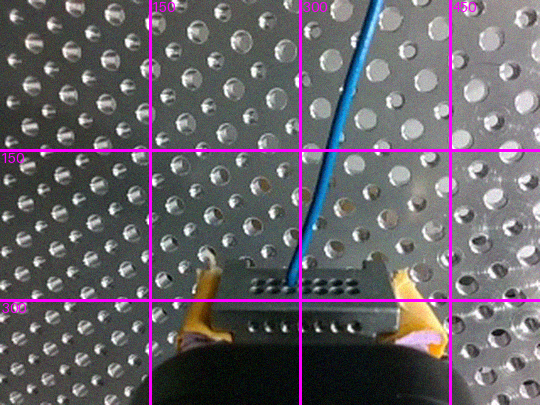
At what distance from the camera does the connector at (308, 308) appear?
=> 0.127 m
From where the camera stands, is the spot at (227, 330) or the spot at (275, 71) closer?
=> The spot at (227, 330)
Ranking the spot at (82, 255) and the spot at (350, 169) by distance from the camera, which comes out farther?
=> The spot at (82, 255)
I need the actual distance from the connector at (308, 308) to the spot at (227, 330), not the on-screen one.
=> 0.022 m
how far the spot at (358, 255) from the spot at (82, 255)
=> 0.143 m
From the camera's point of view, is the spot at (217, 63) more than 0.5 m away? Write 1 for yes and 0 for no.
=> 0
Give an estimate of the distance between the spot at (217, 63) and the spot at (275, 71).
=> 0.027 m
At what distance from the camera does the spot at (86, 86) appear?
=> 0.247 m
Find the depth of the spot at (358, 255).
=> 0.231 m
